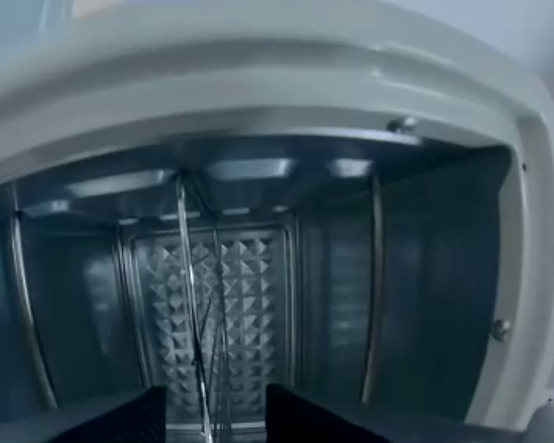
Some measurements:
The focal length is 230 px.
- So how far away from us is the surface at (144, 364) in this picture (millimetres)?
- 240 millimetres.
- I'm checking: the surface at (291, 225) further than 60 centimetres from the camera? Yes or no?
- No.
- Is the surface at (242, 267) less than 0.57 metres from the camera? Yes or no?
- Yes.
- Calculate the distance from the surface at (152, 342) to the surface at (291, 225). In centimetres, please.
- 23.9 centimetres.
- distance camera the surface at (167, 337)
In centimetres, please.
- 25.5 centimetres.
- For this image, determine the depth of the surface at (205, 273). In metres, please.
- 0.274 metres.
